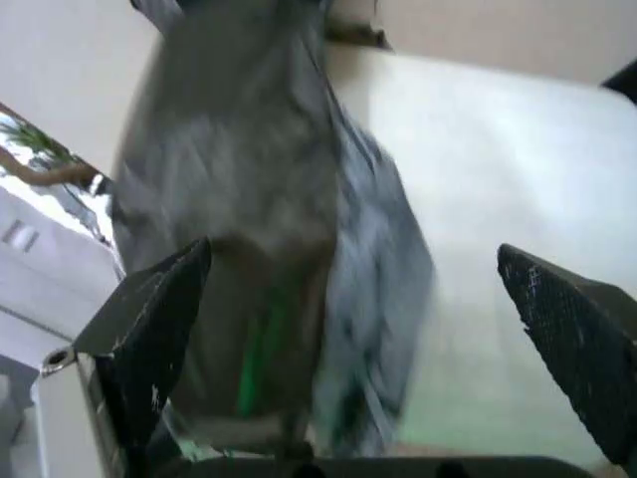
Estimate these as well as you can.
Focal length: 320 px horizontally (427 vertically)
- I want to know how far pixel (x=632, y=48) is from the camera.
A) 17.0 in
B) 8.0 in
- A
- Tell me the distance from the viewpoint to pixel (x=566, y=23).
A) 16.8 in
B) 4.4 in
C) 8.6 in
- A
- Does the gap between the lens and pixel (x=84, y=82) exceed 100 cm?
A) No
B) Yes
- A
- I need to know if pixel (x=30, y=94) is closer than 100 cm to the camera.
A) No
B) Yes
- B
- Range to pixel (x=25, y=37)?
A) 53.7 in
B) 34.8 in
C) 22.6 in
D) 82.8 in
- C
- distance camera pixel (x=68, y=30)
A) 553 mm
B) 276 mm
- A
